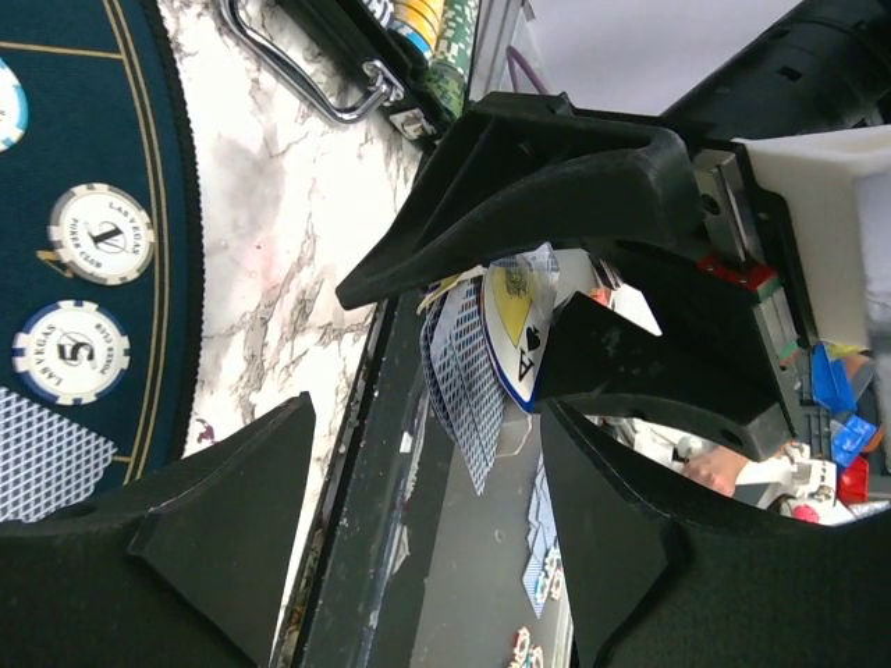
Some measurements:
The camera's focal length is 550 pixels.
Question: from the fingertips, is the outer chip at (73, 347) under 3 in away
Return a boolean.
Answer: false

